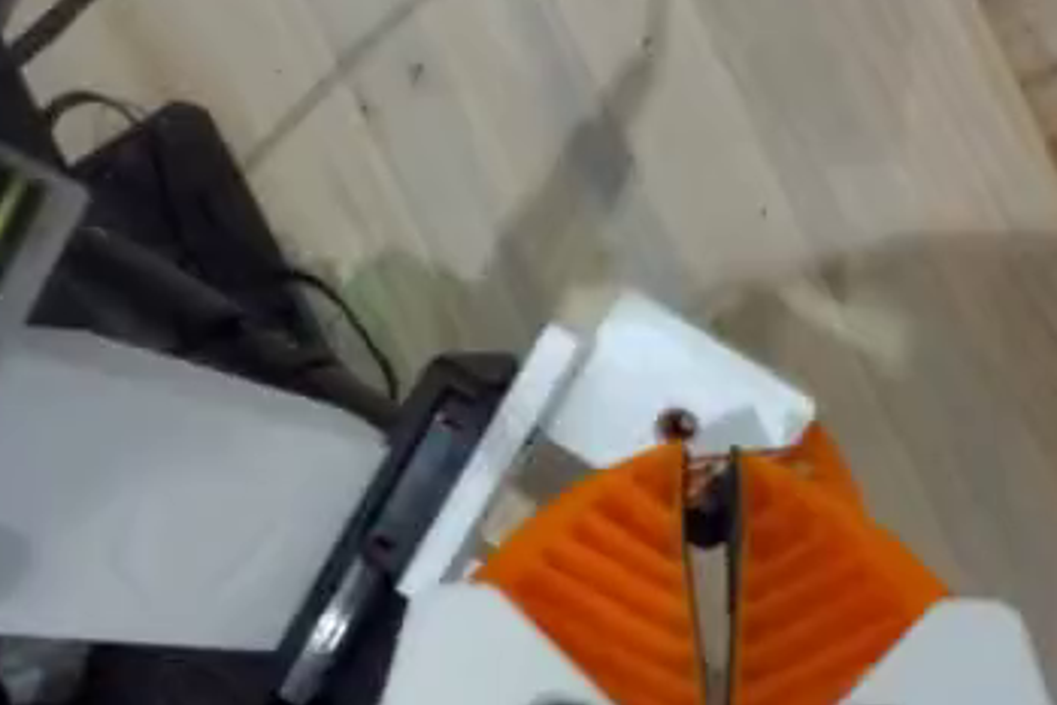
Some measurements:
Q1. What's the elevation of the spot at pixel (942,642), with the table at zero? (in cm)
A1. About 32.0 cm

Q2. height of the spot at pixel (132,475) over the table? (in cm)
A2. About 24.5 cm

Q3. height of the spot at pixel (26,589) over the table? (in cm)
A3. About 25.7 cm

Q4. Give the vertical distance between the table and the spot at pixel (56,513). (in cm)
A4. About 25.6 cm

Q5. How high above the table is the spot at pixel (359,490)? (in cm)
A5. About 19.8 cm

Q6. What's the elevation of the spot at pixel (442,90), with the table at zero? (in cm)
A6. About 0.0 cm

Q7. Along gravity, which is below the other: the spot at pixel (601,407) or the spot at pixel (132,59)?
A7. The spot at pixel (132,59)

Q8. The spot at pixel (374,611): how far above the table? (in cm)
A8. About 19.6 cm

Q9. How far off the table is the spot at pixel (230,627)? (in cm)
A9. About 21.7 cm

